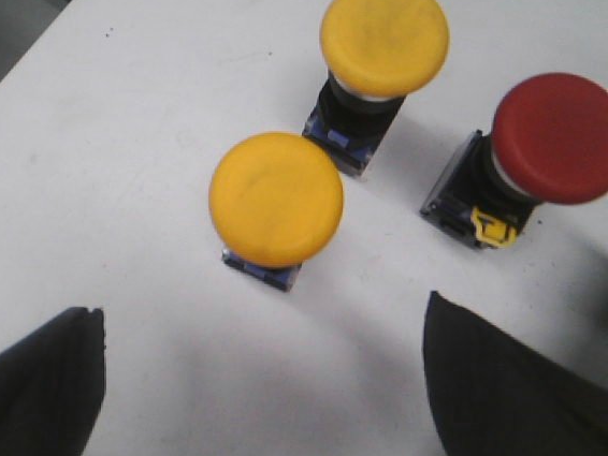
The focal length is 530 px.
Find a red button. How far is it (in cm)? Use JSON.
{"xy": [549, 132], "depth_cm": 14.9}
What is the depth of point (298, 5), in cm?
24.3
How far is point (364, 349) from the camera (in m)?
0.21
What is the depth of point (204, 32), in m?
0.24
